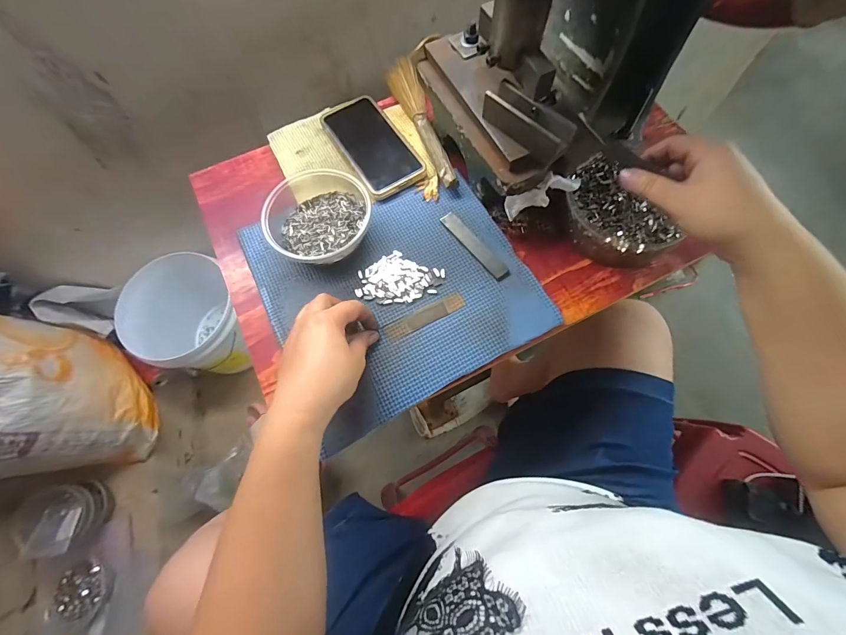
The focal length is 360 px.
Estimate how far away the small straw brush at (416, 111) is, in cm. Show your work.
Edge pixels: (399, 58), (448, 188)
True span across the line of sight ~ 17.7 cm
Apparent span = sqrt((448 - 399)**2 + (188 - 58)**2) = 139 px
Depth = focal length * true span / apparent span = 360 * 17.7 / 139 = 45.8 cm
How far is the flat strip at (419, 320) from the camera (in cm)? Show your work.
Edge pixels: (385, 336), (463, 297)
True span across the line of sight ~ 9.1 cm
Apparent span = sqrt((463 - 385)**2 + (336 - 297)**2) = 87 px
Depth = focal length * true span / apparent span = 360 * 9.1 / 87 = 37.7 cm
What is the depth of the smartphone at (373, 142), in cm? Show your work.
Edge pixels: (341, 104), (402, 190)
True span across the line of sight ~ 13.3 cm
Apparent span = sqrt((402 - 341)**2 + (190 - 104)**2) = 105 px
Depth = focal length * true span / apparent span = 360 * 13.3 / 105 = 45.6 cm
